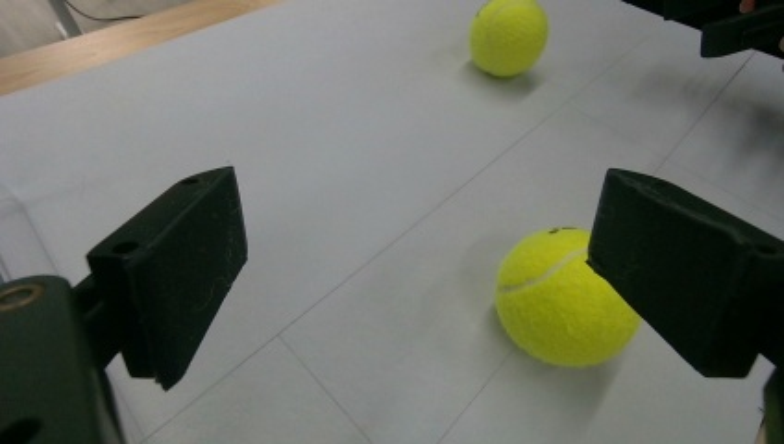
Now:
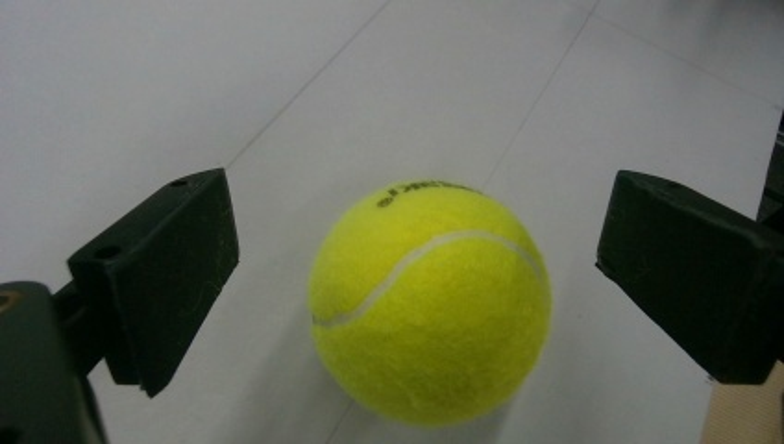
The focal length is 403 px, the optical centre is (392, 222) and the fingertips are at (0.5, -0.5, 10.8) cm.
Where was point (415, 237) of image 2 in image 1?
[575, 245]
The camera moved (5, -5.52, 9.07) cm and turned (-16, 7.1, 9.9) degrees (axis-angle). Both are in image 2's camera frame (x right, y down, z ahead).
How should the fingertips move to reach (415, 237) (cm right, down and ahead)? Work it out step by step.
Match in image 1: (575, 245)
Lens distortion: small
Corrected for the turn = (575, 245) rotated by (16, -7.1, -9.9) degrees = (514, 105)
Parallax in y = 105 - 237 = -132 px
Pixels from centre = 105 - 222 = -117 px
Depth = (focal length * move down - pixels from centre * move ahead) / parallax = (403 * (-5.52) - (-117) * 9.07) / (-132) = (-2224.56 - (-1061.19)) / (-132) = -1163.37 / (-132) = 8.8 cm
Right of the camera = (x - centre x) * depth / focal length = (415 - 392) * 8.8 / 403 = 0.5 cm
Down from the camera = (y - centre y) * depth / focal length = (237 - 222) * 8.8 / 403 = 0.3 cm
Offset = (right, down, depth) - fingertips = (0.5, 0.3, 8.8) - (0.5, -0.5, 10.8) = (0.0, 0.8, -2.0) cm
Between the fingers? yes
